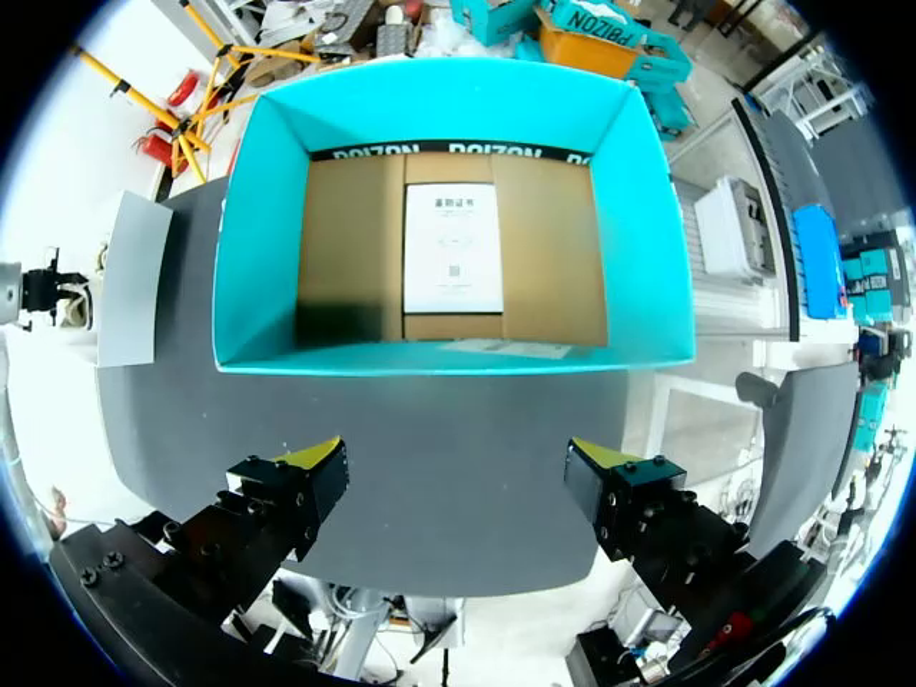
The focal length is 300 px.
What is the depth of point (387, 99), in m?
0.241
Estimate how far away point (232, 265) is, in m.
0.210
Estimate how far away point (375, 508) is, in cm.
35.1
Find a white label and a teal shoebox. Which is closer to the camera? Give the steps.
White label: at (451, 251), depth ≈ 34.7 cm
Teal shoebox: at (259, 231), depth ≈ 24.8 cm
Compare the depths: 24.8 < 34.7
Closer: teal shoebox
